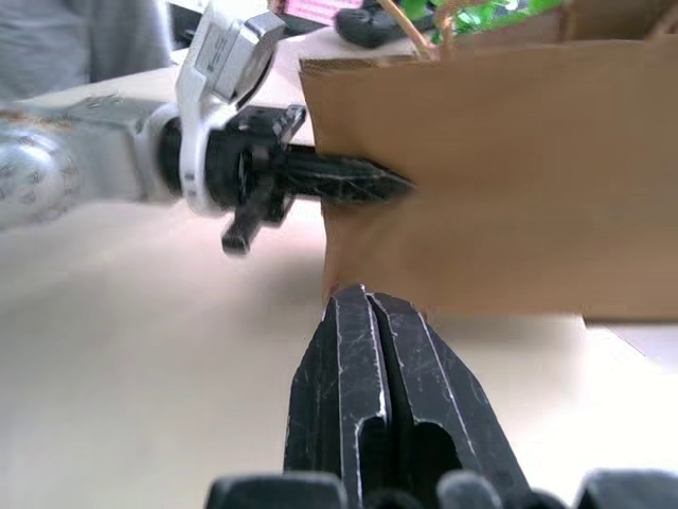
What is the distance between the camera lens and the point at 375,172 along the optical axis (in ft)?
0.702

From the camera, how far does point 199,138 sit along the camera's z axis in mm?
226

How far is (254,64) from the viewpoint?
218 mm

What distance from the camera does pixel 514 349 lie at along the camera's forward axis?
256mm

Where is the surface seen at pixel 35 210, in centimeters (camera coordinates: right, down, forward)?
(-16.1, -2.4, 22.0)

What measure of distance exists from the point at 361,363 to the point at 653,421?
24.3cm

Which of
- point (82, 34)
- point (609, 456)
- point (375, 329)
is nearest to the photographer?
point (375, 329)

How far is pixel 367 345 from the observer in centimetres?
6.9

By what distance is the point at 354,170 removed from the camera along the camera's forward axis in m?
0.216

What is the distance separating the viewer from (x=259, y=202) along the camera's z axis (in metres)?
0.240

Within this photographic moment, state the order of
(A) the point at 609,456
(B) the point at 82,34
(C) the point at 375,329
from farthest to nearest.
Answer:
(B) the point at 82,34, (A) the point at 609,456, (C) the point at 375,329

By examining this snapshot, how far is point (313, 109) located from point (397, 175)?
0.179 feet

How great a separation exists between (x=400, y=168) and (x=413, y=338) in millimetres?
156

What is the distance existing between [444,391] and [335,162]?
172 mm

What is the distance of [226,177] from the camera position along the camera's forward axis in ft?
0.763

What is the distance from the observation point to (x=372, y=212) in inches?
9.10

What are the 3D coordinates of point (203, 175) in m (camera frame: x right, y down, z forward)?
(-0.074, -0.045, 0.234)

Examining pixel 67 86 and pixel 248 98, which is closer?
pixel 248 98

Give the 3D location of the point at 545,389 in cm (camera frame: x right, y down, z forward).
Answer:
(12.2, 7.8, 23.9)

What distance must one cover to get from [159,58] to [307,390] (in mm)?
718

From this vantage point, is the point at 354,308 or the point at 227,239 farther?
the point at 227,239

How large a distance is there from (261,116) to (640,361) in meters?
0.271

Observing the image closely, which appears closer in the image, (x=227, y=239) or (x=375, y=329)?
(x=375, y=329)
